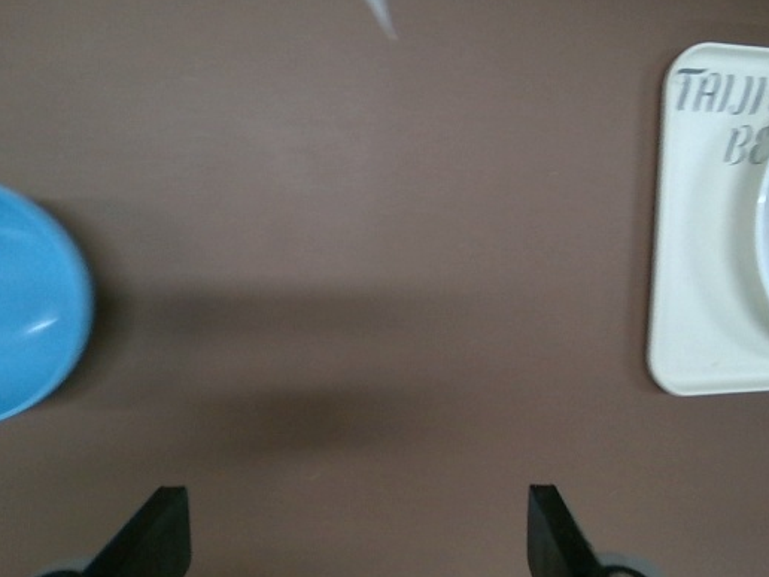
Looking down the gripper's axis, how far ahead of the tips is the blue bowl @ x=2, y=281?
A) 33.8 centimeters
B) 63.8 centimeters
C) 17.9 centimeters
C) 17.9 centimeters
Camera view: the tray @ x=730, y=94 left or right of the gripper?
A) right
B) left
A) right
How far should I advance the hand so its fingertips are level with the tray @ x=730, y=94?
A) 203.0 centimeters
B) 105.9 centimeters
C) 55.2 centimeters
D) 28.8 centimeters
D) 28.8 centimeters
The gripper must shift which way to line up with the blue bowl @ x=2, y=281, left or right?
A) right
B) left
B) left
